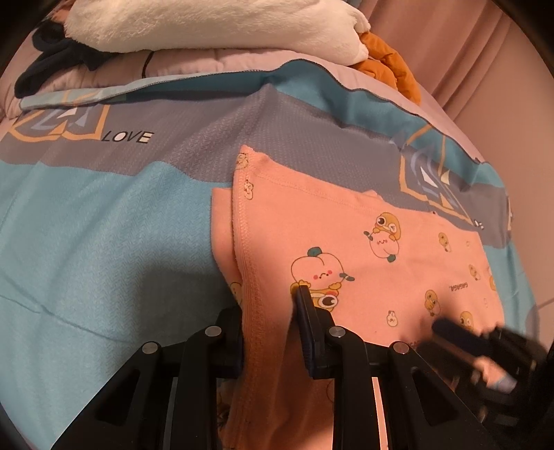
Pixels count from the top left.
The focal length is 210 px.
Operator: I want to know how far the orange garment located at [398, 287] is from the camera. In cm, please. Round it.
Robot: 14
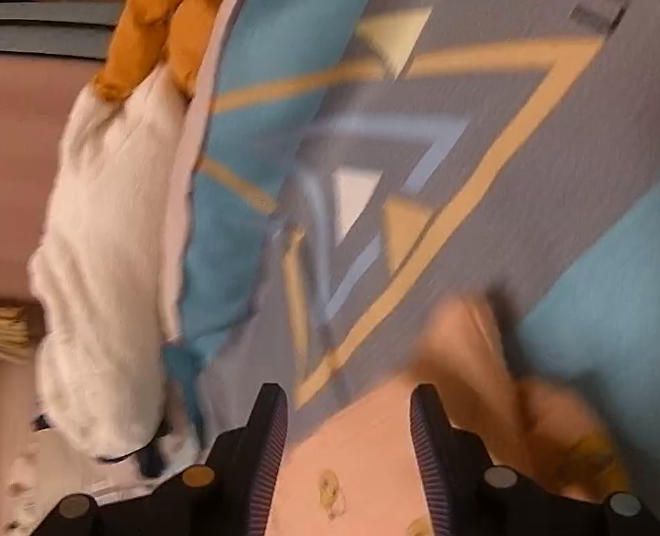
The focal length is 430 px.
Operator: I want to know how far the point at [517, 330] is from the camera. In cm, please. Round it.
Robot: 12
